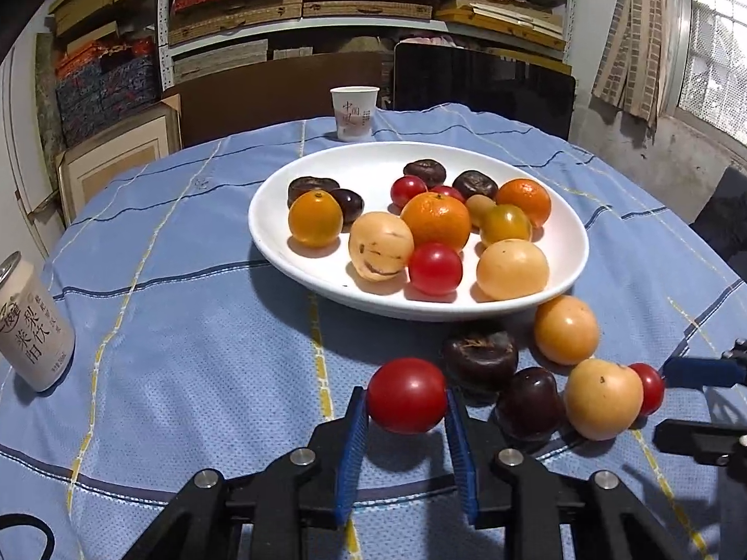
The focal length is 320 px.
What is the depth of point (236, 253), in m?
0.220
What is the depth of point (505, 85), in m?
1.119
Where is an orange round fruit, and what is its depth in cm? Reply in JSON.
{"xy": [527, 194], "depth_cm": 22.1}
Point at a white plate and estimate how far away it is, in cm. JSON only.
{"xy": [364, 168], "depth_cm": 29.4}
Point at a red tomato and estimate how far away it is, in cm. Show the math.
Pixel: (405, 394)
Endpoints: (366, 396), (445, 396)
Span in the image = 445 − 366 = 79 px
True span ≈ 2.8 cm
Depth = focal length × true span / span in the image = 320 × 2.8 / 79 = 11.3 cm
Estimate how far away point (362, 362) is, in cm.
16.3
